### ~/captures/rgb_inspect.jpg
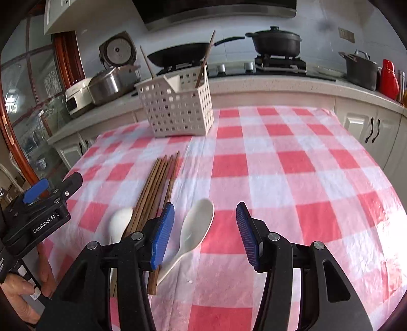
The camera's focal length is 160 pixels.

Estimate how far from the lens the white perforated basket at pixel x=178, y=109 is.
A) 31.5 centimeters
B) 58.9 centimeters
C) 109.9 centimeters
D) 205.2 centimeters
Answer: A) 31.5 centimeters
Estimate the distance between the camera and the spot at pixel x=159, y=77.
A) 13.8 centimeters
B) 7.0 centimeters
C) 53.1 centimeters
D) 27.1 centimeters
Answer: D) 27.1 centimeters
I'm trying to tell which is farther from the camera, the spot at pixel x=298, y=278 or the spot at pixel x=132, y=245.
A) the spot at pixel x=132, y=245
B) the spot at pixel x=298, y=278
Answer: B) the spot at pixel x=298, y=278
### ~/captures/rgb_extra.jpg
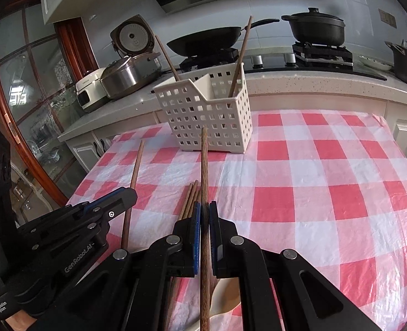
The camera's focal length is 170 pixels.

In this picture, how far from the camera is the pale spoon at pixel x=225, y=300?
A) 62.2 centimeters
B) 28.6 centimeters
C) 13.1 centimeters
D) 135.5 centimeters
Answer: C) 13.1 centimeters
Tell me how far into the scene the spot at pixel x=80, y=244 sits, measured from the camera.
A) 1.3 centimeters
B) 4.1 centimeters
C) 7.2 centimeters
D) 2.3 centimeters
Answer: C) 7.2 centimeters
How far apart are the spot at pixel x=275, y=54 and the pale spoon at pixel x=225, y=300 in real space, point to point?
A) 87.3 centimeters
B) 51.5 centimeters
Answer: A) 87.3 centimeters
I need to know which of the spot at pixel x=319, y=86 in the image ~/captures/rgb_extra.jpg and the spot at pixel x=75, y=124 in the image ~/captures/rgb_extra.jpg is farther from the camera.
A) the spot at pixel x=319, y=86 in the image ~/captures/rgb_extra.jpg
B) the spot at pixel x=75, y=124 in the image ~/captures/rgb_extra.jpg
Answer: B) the spot at pixel x=75, y=124 in the image ~/captures/rgb_extra.jpg
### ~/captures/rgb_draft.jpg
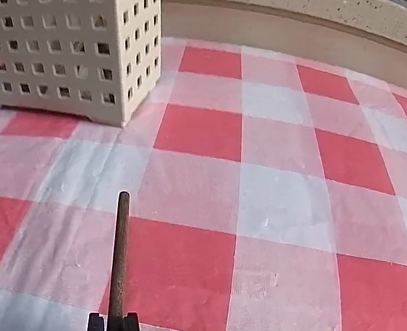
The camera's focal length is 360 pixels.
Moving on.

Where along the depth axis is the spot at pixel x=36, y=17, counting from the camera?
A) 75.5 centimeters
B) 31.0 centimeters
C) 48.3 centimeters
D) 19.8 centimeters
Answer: D) 19.8 centimeters
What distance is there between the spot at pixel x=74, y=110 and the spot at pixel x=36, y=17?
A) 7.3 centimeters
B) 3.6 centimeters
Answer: A) 7.3 centimeters
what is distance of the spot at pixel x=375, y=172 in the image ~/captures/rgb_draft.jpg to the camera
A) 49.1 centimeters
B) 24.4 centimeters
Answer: B) 24.4 centimeters
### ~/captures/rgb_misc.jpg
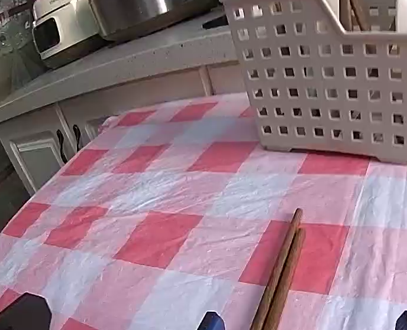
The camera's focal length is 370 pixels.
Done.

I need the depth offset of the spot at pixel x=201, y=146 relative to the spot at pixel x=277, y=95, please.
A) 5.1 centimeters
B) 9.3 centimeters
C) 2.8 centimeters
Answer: B) 9.3 centimeters
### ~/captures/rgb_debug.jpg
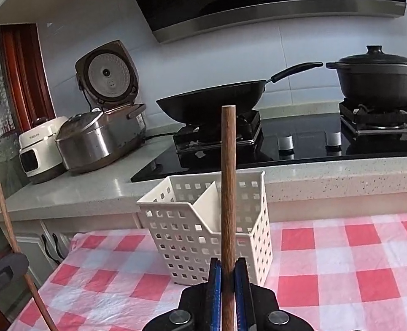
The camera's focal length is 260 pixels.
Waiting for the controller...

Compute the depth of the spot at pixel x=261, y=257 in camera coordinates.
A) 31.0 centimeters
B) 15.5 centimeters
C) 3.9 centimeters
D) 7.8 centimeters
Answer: A) 31.0 centimeters
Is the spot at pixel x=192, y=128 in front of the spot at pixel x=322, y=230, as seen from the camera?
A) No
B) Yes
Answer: A) No
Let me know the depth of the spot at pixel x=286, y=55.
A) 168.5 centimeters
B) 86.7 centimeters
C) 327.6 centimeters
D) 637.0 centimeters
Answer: B) 86.7 centimeters
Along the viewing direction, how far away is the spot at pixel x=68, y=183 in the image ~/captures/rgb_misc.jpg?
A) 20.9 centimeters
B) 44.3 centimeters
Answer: B) 44.3 centimeters
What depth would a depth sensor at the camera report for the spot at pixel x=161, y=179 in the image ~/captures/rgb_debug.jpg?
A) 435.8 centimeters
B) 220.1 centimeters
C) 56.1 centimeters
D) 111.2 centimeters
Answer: C) 56.1 centimeters
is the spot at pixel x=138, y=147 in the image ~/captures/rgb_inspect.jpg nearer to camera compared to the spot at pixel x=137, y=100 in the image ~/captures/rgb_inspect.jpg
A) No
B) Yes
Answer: B) Yes
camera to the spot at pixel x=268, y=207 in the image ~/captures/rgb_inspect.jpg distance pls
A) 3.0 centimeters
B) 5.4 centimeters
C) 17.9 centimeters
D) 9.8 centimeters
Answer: C) 17.9 centimeters
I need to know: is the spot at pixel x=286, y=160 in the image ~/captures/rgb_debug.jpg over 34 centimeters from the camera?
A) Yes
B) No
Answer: A) Yes
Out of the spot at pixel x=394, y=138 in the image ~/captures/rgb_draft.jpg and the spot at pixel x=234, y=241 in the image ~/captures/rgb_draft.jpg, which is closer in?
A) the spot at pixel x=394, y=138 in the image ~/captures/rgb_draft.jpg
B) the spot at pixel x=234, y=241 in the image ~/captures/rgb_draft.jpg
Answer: B) the spot at pixel x=234, y=241 in the image ~/captures/rgb_draft.jpg
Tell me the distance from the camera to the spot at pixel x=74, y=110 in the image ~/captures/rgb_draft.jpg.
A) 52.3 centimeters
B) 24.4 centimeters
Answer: B) 24.4 centimeters
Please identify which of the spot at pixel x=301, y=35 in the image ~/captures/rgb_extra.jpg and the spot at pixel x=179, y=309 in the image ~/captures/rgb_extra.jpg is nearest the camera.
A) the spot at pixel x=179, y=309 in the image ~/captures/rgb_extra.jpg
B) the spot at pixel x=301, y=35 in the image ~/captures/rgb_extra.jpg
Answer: A) the spot at pixel x=179, y=309 in the image ~/captures/rgb_extra.jpg
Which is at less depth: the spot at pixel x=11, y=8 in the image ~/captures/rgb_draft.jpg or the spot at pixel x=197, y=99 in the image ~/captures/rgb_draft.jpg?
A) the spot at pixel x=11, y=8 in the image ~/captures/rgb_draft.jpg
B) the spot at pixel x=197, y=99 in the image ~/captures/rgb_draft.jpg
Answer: A) the spot at pixel x=11, y=8 in the image ~/captures/rgb_draft.jpg
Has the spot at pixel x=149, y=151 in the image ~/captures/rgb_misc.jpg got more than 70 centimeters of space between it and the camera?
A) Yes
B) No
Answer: B) No
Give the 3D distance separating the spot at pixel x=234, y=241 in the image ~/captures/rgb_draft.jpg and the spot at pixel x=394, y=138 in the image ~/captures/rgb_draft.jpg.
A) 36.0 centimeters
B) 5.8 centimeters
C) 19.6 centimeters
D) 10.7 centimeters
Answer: C) 19.6 centimeters
